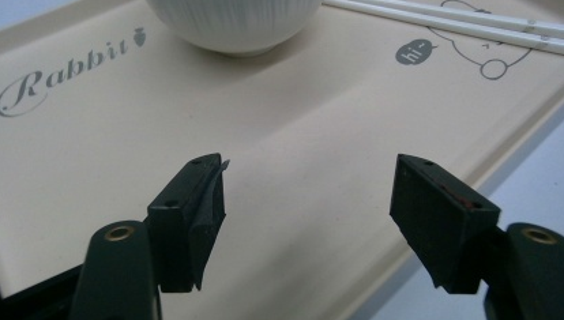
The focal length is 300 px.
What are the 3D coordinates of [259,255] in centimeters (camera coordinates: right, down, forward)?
(-1.0, 4.4, 13.5)

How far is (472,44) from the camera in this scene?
203mm

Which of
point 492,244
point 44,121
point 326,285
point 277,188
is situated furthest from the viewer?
point 44,121

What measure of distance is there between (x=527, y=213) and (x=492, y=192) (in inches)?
0.69

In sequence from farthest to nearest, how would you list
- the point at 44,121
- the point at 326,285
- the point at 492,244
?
the point at 44,121 → the point at 326,285 → the point at 492,244

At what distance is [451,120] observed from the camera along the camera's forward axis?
6.80 inches

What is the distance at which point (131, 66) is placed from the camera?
0.195 meters

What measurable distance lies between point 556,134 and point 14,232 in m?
0.294

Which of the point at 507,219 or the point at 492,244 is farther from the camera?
the point at 507,219

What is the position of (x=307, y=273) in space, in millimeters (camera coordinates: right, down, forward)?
(11, 51, 132)

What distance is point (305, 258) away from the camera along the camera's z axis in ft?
0.442

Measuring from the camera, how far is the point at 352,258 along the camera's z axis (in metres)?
0.135

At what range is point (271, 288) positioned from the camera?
0.421ft

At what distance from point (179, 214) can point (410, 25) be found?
217 mm

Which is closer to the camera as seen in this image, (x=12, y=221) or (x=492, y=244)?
(x=492, y=244)

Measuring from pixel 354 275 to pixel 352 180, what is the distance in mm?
47

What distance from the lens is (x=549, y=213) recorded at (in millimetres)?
146

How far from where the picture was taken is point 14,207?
147 millimetres

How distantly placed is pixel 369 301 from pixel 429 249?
0.189 feet

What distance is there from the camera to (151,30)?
0.696ft

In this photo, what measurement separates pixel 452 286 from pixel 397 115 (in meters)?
0.120

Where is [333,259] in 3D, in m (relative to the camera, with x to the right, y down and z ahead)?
(0.023, 0.045, 0.135)

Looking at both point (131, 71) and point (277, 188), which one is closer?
point (277, 188)
